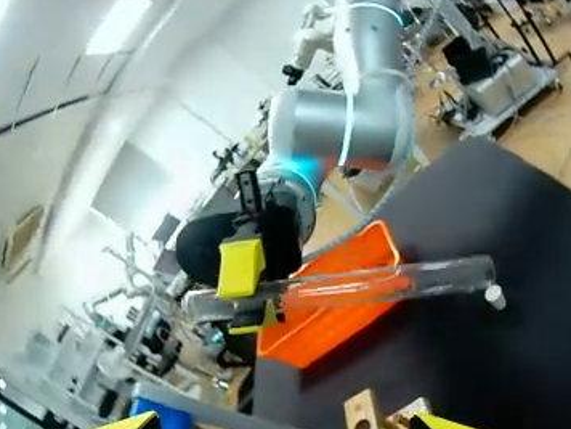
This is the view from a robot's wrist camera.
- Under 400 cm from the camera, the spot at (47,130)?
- Yes.
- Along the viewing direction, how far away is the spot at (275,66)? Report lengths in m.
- About 4.701 m.
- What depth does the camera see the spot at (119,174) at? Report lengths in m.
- About 5.519 m.
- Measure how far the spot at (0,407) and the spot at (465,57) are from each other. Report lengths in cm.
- About 709.6 cm.
